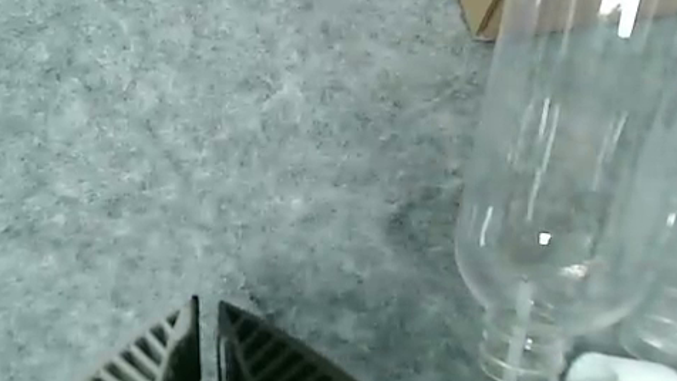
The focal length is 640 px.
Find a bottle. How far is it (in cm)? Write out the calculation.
Position in the image: (559, 235)
Opposite edges: (484, 105), (675, 141)
Span in pixels = √((675 − 484)² + (141 − 105)²) = 194 px
Physical span ≈ 4.5 cm
Depth = focal length × physical span / span in pixels = 640 × 4.5 / 194 = 14.8 cm
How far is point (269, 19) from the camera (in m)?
0.168
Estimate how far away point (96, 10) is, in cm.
17.1
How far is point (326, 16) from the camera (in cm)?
16.8
